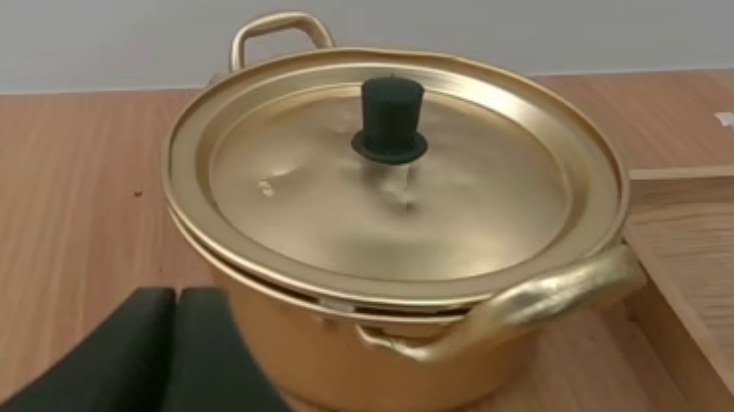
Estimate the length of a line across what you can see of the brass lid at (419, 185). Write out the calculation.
Physical span ~ 16.5 cm
Opposite edges: (178, 119), (614, 239)
Span in the image = sqrt((614 - 178)**2 + (239 - 119)**2) = 452 px
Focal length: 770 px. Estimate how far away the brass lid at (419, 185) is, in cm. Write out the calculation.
Depth = focal length * physical span / span in the image = 770 * 16.5 / 452 = 28.1 cm
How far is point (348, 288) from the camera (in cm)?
22.4
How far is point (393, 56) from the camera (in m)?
0.354
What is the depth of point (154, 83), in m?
0.494
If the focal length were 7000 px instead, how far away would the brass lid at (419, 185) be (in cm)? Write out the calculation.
Depth = focal length * physical span / span in the image = 7000 * 16.5 / 452 = 255.5 cm
